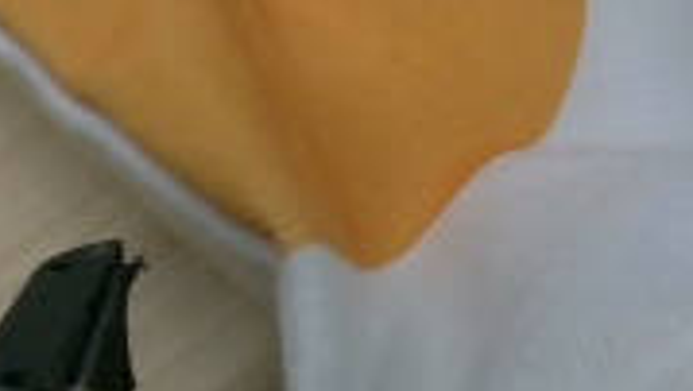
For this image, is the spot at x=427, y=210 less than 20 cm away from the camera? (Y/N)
Y
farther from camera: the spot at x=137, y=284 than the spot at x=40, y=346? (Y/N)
Y
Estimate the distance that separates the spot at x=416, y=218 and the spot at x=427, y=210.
It comes to 0.2 cm.
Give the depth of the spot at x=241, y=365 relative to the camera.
Somewhere near 12.6 cm.
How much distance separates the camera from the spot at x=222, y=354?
About 12.4 cm.
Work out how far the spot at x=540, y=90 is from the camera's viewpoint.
The spot at x=540, y=90 sits about 12.8 cm away.
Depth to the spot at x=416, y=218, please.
Roughly 11.6 cm.
